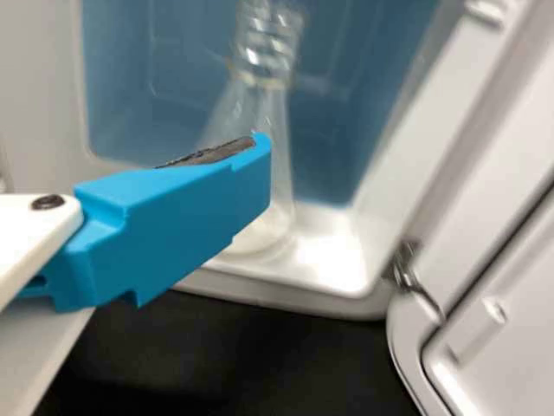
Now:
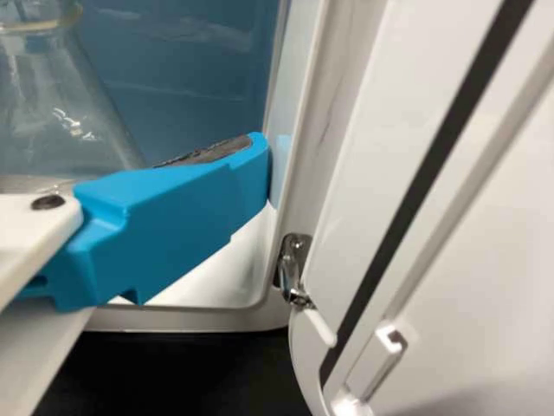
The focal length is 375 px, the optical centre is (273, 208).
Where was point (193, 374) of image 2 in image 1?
[310, 340]
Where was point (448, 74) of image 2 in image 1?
out of view
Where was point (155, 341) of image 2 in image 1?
[279, 312]
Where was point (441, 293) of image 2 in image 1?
[539, 276]
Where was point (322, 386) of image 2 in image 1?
[421, 350]
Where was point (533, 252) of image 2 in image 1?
out of view
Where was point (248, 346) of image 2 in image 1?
[348, 327]
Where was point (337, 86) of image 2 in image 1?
[474, 143]
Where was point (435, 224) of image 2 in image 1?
[544, 231]
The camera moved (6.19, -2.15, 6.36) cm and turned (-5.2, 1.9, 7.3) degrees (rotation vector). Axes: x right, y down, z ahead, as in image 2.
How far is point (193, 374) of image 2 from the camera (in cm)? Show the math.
Same point in image 1: (310, 340)
Lens distortion: small
Without the rotation = (310, 340) rotated by (5.2, -1.9, -7.3) degrees = (311, 298)
Parallax in x = 311 - 193 = 118 px
Pixels from centre = 311 - 273 = 38 px
Depth = (focal length · move right - pixels from centre · move ahead) / parallax = (375 · 6.19 - 38 · 6.36) / 118 = (2321.25 - 241.68) / 118 = 2079.57 / 118 = 17.6 cm
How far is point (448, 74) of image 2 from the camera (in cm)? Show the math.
Same point in image 1: out of view, so can't triangulate
Estimated depth ≈ 7.7 cm
